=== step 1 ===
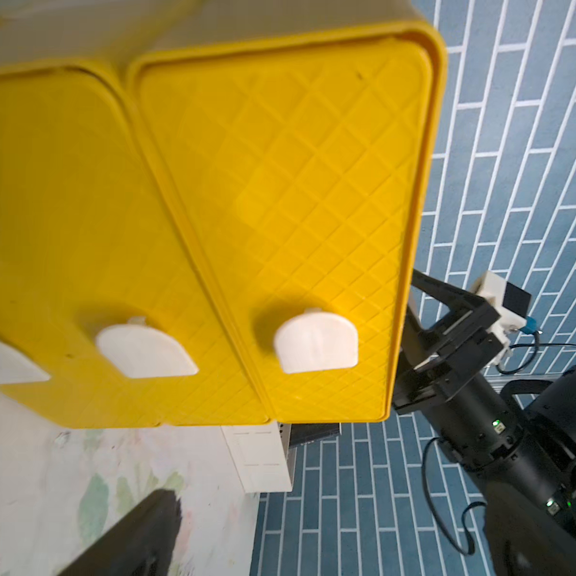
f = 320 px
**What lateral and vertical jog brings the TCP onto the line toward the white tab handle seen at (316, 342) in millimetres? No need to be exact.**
5 mm left, 19 mm up

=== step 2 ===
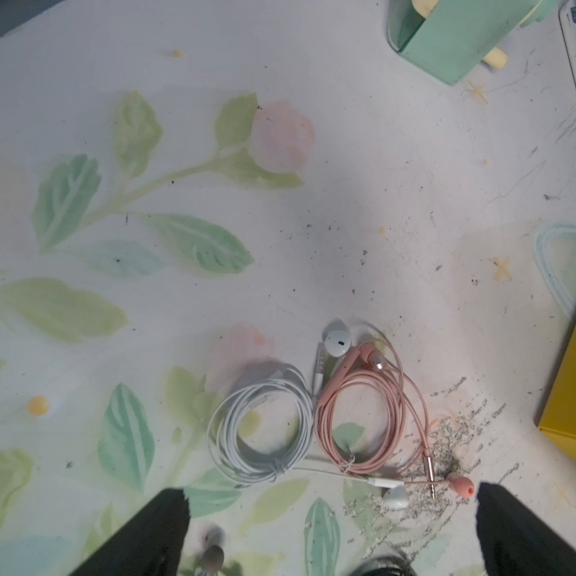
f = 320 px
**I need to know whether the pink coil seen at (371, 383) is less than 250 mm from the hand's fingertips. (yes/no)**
Yes

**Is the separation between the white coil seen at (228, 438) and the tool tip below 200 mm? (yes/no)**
Yes

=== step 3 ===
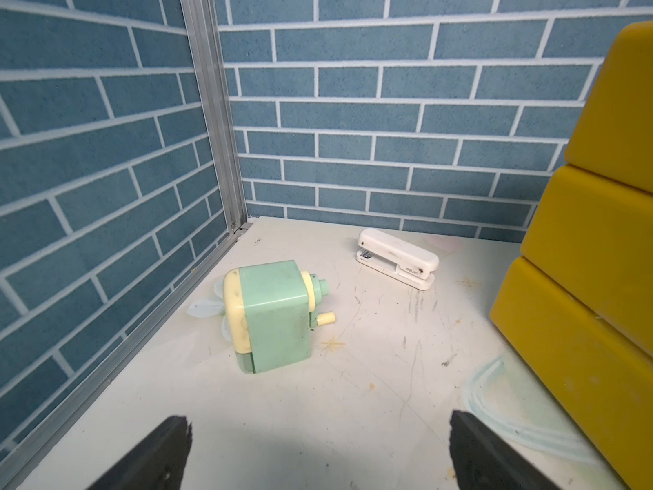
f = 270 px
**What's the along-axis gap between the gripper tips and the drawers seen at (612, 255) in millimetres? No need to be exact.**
Roughly 97 mm

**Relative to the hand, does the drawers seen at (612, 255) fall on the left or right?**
Right

